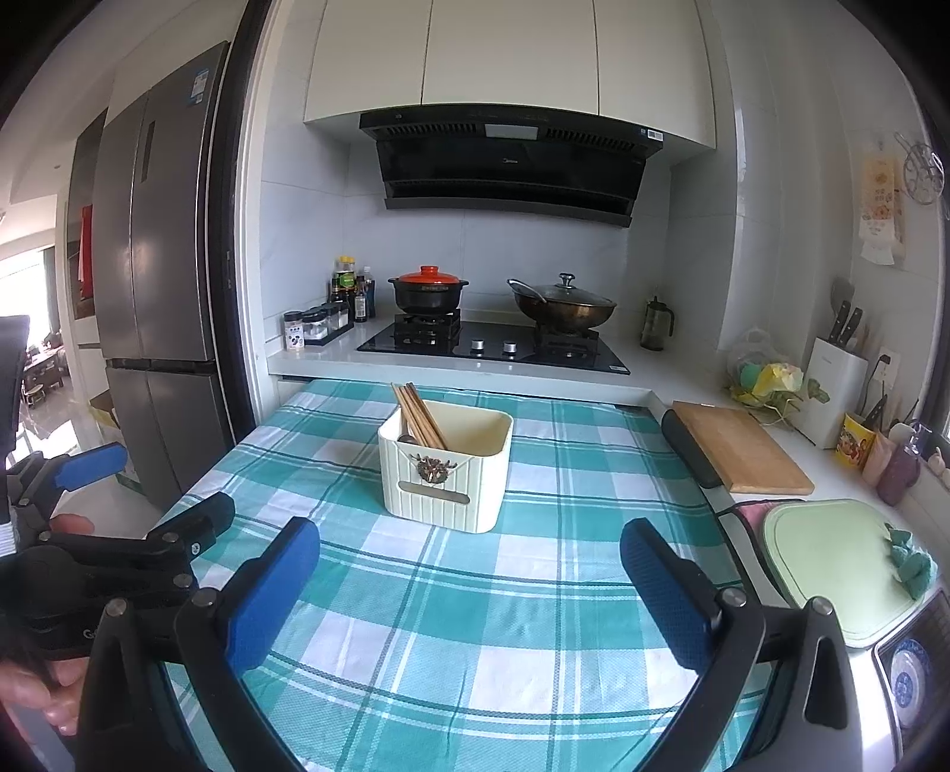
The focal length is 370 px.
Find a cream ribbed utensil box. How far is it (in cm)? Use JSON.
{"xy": [442, 490], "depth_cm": 45.5}
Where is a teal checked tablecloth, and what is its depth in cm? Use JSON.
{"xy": [475, 623], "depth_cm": 34.7}
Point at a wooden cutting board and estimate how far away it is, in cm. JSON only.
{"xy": [742, 454], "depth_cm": 52.3}
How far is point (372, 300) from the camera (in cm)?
135.8
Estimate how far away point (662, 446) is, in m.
0.694
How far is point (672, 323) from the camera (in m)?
1.144
